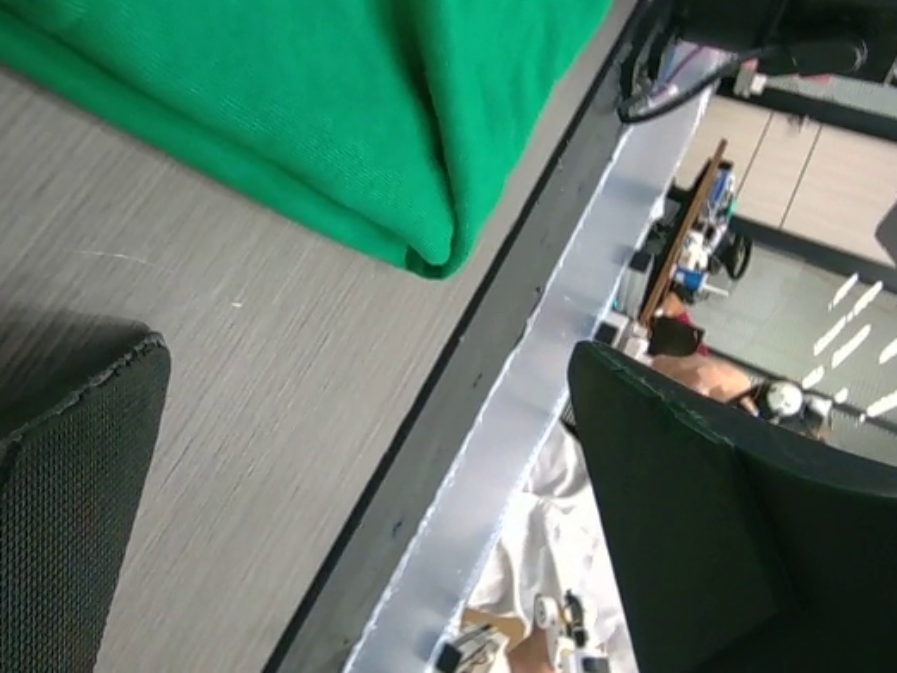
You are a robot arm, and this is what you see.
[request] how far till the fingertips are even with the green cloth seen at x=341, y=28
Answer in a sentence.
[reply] The gripper's remaining advance to be level with the green cloth seen at x=341, y=28 is 4.5 cm.
